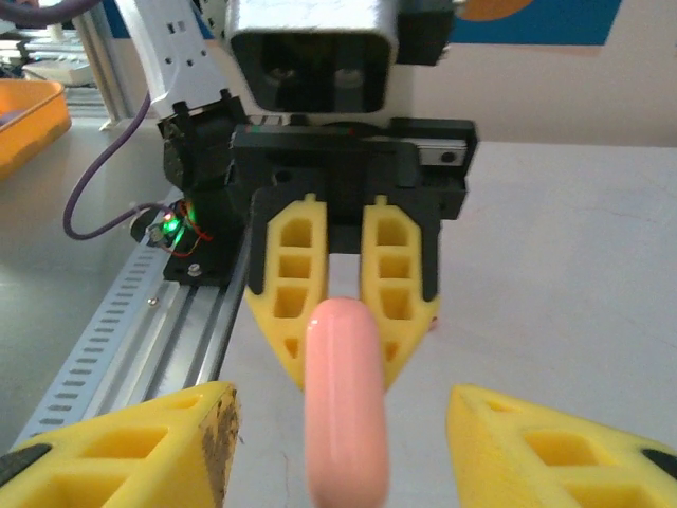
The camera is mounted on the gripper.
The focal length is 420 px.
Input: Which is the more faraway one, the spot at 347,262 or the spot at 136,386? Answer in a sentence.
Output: The spot at 347,262 is further.
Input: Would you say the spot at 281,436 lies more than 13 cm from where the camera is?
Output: yes
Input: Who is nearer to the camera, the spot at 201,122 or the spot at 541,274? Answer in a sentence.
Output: The nearer one is the spot at 201,122.
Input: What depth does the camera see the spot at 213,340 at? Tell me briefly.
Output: About 37.0 cm from the camera.
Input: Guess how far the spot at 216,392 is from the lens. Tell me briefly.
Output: About 8.4 cm from the camera.
